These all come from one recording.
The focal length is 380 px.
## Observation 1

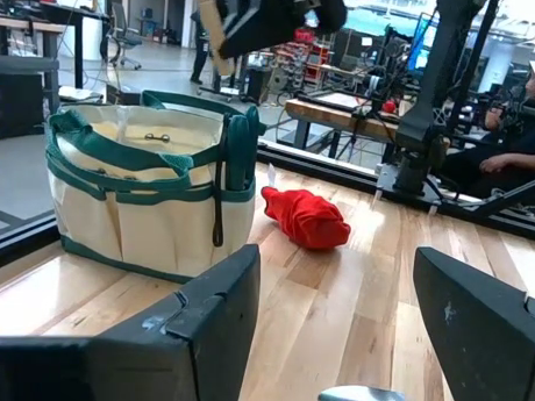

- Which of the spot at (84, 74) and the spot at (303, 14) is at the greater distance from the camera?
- the spot at (84, 74)
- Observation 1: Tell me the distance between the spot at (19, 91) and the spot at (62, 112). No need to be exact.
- around 331 cm
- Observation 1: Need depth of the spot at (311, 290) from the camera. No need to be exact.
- around 42 cm
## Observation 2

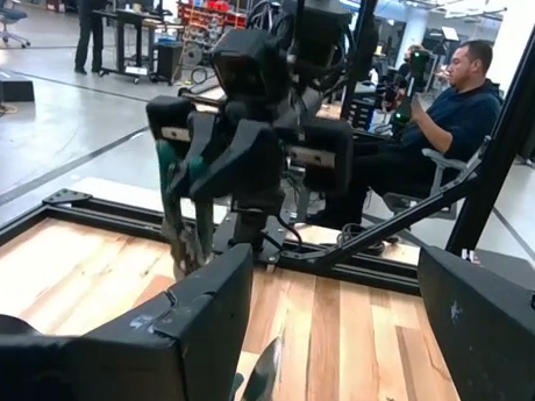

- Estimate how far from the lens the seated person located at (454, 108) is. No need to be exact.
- around 153 cm
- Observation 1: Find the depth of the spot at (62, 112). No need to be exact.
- around 33 cm
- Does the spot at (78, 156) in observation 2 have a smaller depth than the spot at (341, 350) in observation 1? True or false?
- false
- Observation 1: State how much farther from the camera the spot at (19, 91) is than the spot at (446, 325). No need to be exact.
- around 297 cm
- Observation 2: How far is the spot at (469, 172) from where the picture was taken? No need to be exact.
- around 55 cm
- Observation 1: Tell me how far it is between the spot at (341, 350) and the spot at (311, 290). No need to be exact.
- around 9 cm
